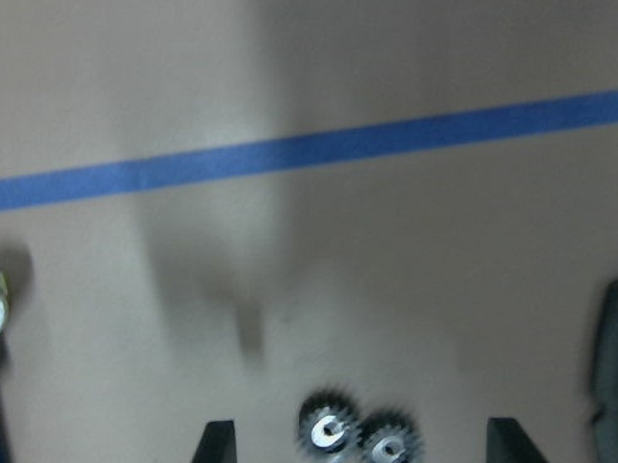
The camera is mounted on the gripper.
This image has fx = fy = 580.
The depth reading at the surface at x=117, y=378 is 203 millimetres.
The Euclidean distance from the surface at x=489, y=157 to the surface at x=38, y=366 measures 170 millimetres.
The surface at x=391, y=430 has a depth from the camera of 207 millimetres.
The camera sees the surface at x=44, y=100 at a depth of 186 millimetres.
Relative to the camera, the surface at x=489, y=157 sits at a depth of 189 millimetres.
